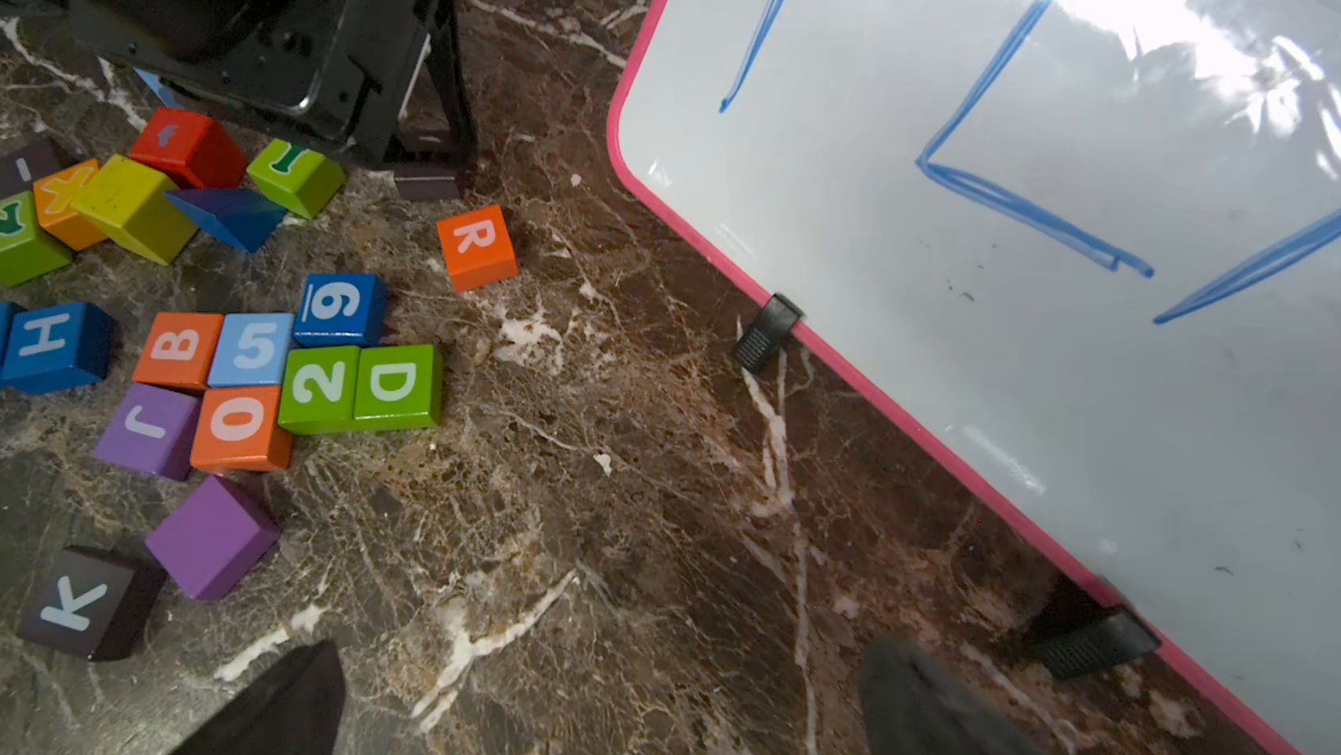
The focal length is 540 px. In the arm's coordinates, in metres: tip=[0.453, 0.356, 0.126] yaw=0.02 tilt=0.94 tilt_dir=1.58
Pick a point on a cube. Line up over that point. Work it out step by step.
Cube: at (58, 339)
Going straight down, the gripper lands at: (588, 672)
Offset right in the image ≈ -0.222 m
Offset up in the image ≈ 0.113 m
Image right, in the arm's axes = (cos(yaw), sin(yaw)) = (cos(0.02), sin(0.02)) = (1.000, 0.020)
Image up, in the arm's axes = (-sin(yaw), cos(yaw)) = (-0.020, 1.000)
Move = offset right × image right + offset up × image up = -0.222 × (1.000, 0.020) + 0.113 × (-0.020, 1.000) = (-0.224, 0.109) m
New position = tip + move = (0.453, 0.356) + (-0.224, 0.109) = (0.229, 0.465) m
Distance to move = √((-0.224)² + 0.109²) = 0.249 m
Lined up before the move (within 0.02 m)? 0.249 ≥ 0.02, so no
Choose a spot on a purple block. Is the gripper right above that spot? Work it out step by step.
Purple block: at (212, 540)
Going straight down, the gripper lands at: (588, 672)
Offset right in the image ≈ -0.135 m
Offset up in the image ≈ 0.039 m
Image right, in the arm's axes = (cos(yaw), sin(yaw)) = (cos(0.02), sin(0.02)) = (1.000, 0.020)
Image up, in the arm's axes = (-sin(yaw), cos(yaw)) = (-0.020, 1.000)
Move = offset right × image right + offset up × image up = -0.135 × (1.000, 0.020) + 0.039 × (-0.020, 1.000) = (-0.136, 0.036) m
New position = tip + move = (0.453, 0.356) + (-0.136, 0.036) = (0.317, 0.392) m
Distance to move = √((-0.136)² + 0.036²) = 0.141 m
Lined up (within 0.02 m)? 0.141 ≥ 0.02, so no
